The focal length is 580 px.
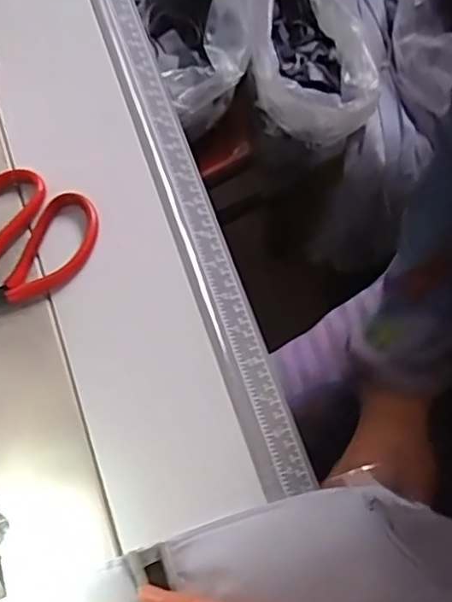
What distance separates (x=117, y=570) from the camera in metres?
0.313

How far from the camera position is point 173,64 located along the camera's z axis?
2.600ft

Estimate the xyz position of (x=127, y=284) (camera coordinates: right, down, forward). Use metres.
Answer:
(-0.067, -0.007, 0.403)

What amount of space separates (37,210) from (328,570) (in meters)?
0.306

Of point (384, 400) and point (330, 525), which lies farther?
point (384, 400)

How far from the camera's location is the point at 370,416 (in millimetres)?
414

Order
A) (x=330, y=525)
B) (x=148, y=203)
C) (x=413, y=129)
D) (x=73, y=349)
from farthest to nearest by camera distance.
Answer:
(x=413, y=129)
(x=148, y=203)
(x=73, y=349)
(x=330, y=525)

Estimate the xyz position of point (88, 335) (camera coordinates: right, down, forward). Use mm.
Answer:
(-91, 25, 388)

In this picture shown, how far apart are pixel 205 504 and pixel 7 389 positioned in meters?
0.151

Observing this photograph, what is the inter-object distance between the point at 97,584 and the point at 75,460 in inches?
3.00

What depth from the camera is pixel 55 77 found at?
1.571 ft

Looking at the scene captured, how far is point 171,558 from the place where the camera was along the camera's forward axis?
1.031ft

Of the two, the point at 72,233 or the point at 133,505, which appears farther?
the point at 72,233

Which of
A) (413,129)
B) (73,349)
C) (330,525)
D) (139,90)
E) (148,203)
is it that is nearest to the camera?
(330,525)

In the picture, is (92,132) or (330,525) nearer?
(330,525)

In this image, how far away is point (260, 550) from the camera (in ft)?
1.029

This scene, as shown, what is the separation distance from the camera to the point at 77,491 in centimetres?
33.8

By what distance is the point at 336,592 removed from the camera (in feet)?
0.993

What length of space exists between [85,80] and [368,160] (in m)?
0.486

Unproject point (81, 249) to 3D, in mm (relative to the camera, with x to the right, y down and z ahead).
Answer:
(-97, -30, 406)

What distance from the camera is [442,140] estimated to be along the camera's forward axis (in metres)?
0.449

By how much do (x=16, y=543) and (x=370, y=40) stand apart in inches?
32.07

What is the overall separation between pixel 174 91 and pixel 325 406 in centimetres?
41.6
